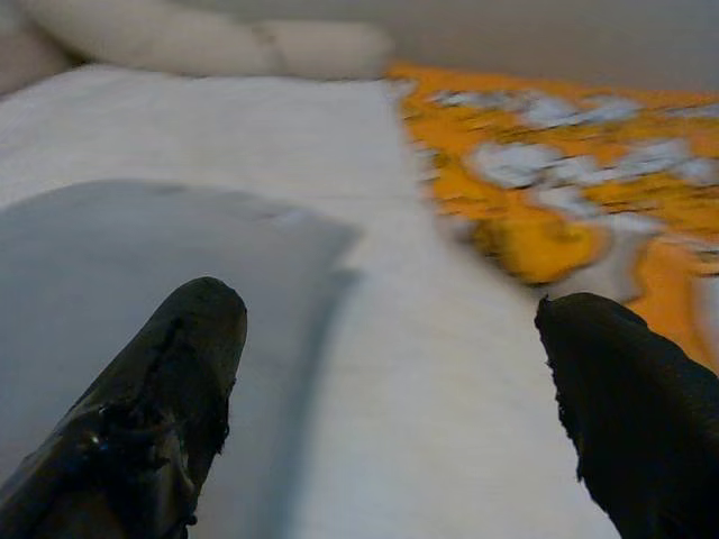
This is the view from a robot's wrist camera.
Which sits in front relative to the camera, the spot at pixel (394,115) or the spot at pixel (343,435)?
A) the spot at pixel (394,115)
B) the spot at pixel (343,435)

B) the spot at pixel (343,435)

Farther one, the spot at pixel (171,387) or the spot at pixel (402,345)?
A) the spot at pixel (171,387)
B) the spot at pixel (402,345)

B) the spot at pixel (402,345)

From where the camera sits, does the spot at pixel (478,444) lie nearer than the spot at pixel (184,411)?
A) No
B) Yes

A) No

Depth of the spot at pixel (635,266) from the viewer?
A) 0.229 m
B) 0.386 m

B) 0.386 m

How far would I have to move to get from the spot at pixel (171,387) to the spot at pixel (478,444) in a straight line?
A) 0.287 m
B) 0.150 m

A) 0.287 m

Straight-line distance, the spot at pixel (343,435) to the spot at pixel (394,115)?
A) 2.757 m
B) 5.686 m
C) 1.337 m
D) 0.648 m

D) 0.648 m

